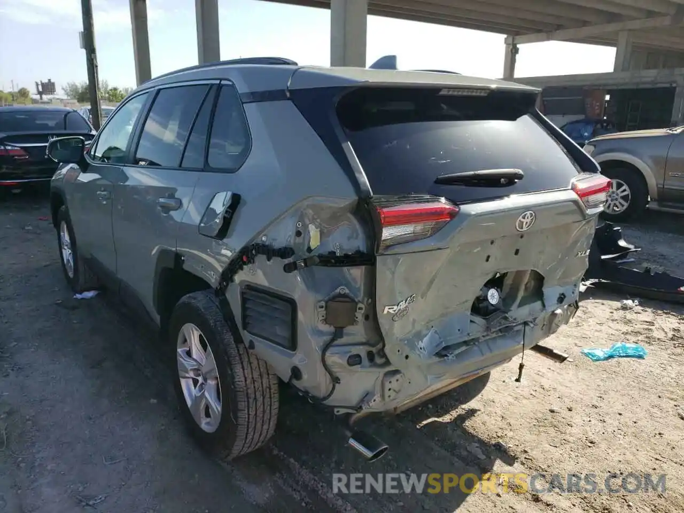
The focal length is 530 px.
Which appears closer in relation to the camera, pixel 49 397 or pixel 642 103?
pixel 49 397

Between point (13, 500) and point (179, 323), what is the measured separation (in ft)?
3.74

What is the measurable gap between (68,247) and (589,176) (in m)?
4.71

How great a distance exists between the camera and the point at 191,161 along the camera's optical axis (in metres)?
2.94

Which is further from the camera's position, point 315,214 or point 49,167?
point 49,167

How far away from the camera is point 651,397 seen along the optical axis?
3.54m

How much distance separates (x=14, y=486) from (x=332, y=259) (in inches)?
82.3

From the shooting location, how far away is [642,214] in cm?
821

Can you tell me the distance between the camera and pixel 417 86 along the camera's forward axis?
238cm

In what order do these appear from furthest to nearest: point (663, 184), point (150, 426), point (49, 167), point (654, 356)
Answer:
point (49, 167) > point (663, 184) > point (654, 356) > point (150, 426)

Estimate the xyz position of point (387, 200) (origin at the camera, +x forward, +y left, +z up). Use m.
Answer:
(2.05, -0.18, 0.21)

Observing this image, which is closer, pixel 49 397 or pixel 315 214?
pixel 315 214

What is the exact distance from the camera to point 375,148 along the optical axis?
225 centimetres

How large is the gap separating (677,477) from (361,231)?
2.23 meters

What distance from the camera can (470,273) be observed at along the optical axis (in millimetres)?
2365

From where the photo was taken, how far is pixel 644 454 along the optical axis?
297 centimetres

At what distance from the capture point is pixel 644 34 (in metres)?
32.1

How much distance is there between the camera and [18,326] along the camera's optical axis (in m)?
4.62

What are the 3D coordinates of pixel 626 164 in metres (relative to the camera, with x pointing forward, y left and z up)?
(8.20, -4.38, 1.42)

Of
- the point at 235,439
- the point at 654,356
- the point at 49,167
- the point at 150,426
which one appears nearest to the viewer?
the point at 235,439

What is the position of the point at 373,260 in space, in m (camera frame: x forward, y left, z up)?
(2.06, -0.12, -0.02)

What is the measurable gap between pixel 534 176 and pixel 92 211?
10.9ft

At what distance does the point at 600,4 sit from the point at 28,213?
85.6ft
